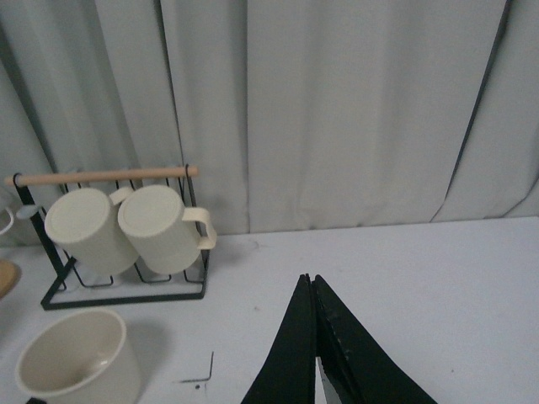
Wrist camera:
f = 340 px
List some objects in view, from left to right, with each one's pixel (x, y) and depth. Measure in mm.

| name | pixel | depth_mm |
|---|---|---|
| black metal mug rack | [62, 270] | 506 |
| white mug | [82, 221] | 378 |
| white mug | [87, 356] | 374 |
| white mug | [155, 219] | 380 |

